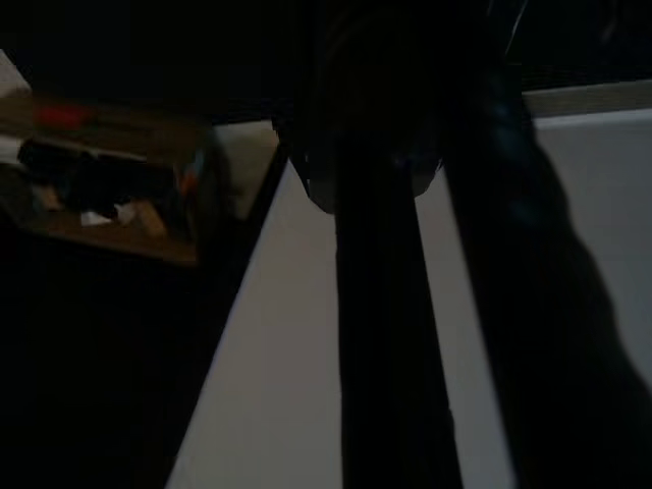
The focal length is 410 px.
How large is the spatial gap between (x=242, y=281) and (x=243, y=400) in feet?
0.521

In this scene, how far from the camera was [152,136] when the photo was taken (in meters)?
0.752

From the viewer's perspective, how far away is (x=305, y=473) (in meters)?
0.358

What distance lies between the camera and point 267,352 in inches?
17.56

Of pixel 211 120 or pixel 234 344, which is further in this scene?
pixel 211 120

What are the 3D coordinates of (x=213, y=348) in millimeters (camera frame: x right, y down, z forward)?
(-130, 111, 458)

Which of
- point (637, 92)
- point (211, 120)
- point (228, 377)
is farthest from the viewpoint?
point (211, 120)

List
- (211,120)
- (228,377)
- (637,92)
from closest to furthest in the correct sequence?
(228,377) < (637,92) < (211,120)

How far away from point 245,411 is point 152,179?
21.67 inches

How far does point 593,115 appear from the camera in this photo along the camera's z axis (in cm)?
61.5

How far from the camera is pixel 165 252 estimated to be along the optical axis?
2.785 ft

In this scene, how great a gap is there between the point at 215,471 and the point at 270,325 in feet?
0.517

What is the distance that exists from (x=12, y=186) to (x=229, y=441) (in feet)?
2.537

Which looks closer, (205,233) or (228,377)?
(228,377)

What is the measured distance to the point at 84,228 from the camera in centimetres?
87.6

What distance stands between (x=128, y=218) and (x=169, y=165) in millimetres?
233

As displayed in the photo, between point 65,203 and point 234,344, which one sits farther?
point 65,203

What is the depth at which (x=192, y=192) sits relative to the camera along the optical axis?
77.3cm

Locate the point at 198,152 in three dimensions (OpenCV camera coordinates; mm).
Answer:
(-247, -188, 766)

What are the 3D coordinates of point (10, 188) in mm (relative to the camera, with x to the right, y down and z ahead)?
(-651, -128, 822)

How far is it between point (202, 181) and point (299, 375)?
51.9 cm

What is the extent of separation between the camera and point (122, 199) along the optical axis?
0.799 meters

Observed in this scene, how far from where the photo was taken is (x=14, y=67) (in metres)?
0.788
